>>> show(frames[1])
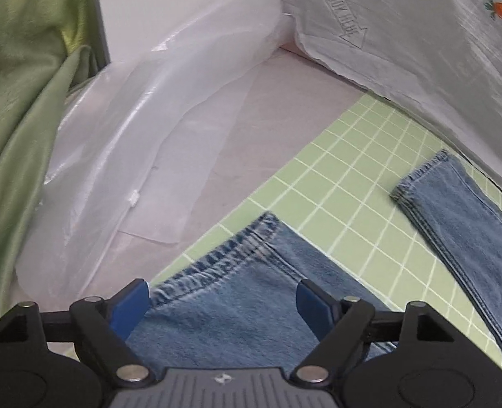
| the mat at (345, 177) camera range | 37.1 cm. |
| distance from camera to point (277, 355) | 21.6 cm. |
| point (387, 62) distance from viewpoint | 49.9 cm. |
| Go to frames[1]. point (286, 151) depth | 38.2 cm. |
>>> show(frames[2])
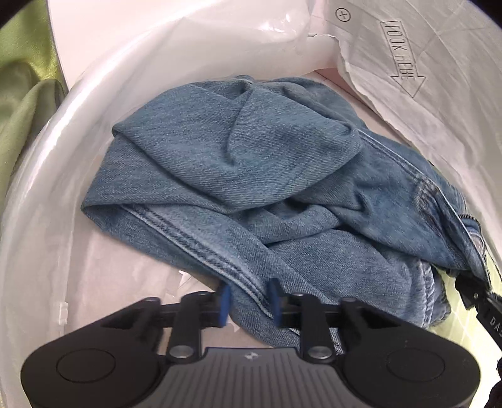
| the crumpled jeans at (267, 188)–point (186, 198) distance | 4.6 cm. |
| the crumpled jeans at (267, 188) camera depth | 13.2 cm. |
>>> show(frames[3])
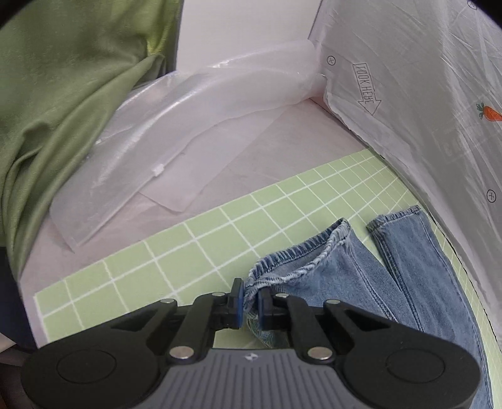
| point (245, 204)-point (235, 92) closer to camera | Point (245, 204). |
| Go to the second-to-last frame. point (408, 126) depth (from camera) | 29.7 cm. |
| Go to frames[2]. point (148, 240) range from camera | 13.8 cm. |
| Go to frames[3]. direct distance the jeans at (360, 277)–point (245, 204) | 17.0 cm. |
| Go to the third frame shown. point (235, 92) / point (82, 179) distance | 30.6 cm. |
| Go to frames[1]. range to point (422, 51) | 43.9 cm. |
